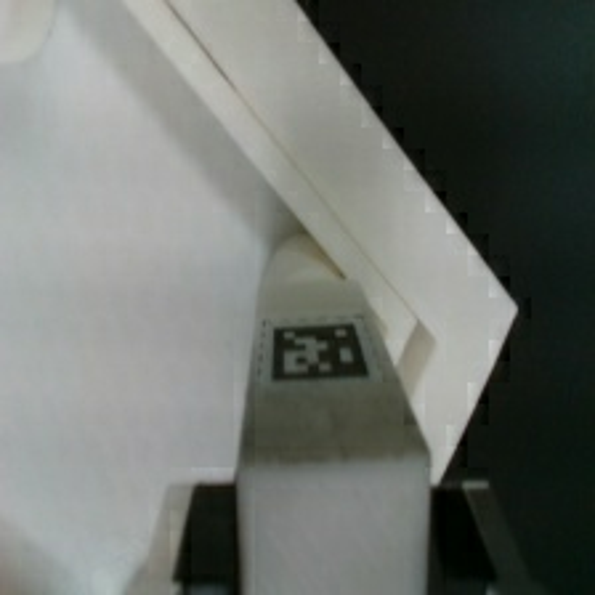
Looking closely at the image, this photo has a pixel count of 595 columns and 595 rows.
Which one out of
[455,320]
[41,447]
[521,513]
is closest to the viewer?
[455,320]

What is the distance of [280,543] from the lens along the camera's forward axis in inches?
2.54

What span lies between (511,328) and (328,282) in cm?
8.7

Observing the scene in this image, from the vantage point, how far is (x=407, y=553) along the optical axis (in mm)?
66

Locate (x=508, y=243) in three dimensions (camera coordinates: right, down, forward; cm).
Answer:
(7.9, -1.1, 16.0)

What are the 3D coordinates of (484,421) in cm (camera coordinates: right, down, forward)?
(7.5, 2.9, 17.2)

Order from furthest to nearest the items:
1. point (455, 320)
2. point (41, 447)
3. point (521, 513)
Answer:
point (521, 513) > point (41, 447) > point (455, 320)

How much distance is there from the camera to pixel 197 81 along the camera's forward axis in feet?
0.38

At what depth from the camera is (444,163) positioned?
153mm

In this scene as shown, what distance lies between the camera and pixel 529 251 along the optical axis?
0.16 m

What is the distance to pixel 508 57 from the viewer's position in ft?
0.49

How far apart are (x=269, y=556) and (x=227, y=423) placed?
10.0 cm

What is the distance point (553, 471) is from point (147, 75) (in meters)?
0.18

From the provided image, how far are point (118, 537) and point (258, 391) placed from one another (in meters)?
0.12

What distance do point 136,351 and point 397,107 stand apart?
0.349 ft

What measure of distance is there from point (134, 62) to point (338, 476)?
112mm

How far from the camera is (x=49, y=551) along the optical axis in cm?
16.5

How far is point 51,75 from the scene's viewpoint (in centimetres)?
13.7

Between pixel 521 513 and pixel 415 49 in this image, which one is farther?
pixel 521 513

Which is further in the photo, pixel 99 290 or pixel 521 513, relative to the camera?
pixel 521 513

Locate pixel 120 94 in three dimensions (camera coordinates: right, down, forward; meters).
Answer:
(-0.060, -0.037, 0.139)

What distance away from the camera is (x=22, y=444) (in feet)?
0.52
